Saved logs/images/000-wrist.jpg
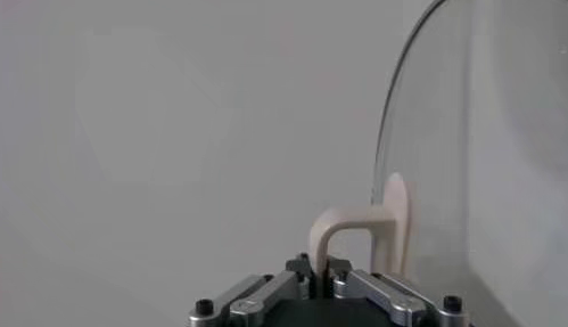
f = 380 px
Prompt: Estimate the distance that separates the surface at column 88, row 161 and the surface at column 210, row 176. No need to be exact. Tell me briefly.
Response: That's roughly 21 cm.

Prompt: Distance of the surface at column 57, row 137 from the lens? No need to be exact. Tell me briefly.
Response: About 64 cm from the camera.

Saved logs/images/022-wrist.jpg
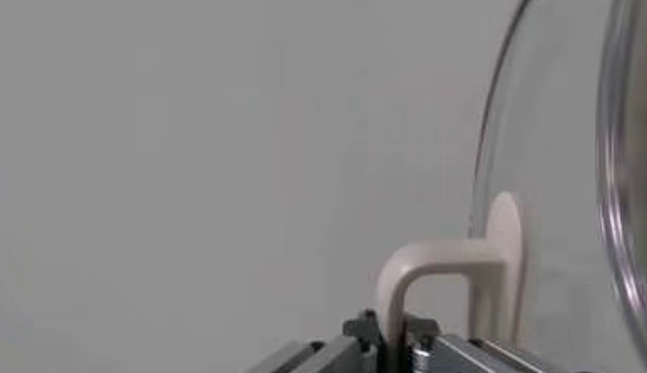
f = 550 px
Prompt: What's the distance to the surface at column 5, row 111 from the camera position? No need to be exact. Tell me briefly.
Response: Its depth is about 62 cm.

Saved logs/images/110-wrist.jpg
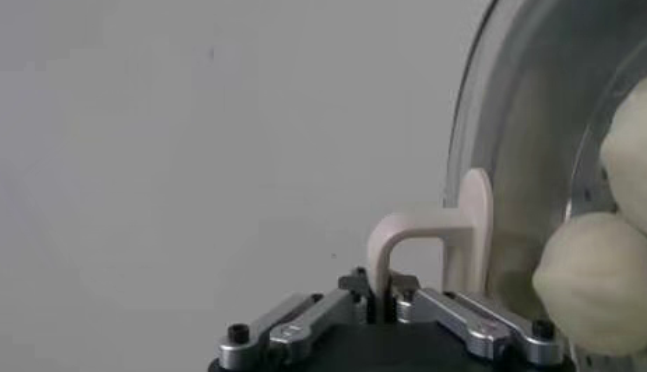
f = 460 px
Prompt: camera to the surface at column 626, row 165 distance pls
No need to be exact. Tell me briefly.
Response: Close to 17 cm.

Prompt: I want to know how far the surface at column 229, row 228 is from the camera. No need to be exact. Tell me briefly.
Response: Depth: 54 cm.

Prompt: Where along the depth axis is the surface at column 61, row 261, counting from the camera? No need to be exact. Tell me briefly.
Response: Looks like 57 cm.

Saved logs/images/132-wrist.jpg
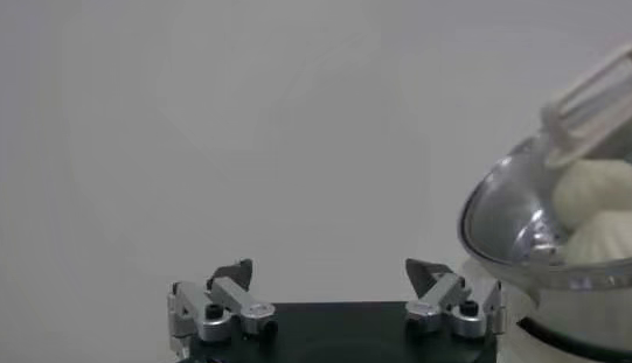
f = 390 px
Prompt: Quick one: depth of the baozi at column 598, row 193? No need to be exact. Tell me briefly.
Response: Roughly 34 cm.

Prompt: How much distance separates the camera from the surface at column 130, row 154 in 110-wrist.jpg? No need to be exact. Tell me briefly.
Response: 54 cm from the camera.

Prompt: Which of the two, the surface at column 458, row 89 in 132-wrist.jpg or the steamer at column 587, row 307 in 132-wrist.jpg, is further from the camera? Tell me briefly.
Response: That would be the surface at column 458, row 89 in 132-wrist.jpg.

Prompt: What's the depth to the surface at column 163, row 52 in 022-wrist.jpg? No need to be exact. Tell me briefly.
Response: 58 cm, roughly.

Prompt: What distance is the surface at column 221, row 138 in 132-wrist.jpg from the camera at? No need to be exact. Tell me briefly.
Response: Roughly 62 cm.

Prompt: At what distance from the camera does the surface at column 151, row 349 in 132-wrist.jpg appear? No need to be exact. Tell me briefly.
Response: It's about 65 cm away.

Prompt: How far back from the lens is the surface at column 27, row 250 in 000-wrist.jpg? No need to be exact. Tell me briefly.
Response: Depth: 69 cm.

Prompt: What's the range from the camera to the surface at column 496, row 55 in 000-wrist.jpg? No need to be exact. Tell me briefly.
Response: That's 47 cm.

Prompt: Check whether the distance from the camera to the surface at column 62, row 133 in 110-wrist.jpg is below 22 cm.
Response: no

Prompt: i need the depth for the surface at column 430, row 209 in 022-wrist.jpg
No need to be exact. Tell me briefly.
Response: Estimated at 56 cm.

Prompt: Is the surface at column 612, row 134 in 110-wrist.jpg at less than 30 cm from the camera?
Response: yes

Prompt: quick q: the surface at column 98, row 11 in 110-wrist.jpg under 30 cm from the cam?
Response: no

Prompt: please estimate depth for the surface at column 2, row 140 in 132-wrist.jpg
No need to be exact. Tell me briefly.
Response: Roughly 61 cm.

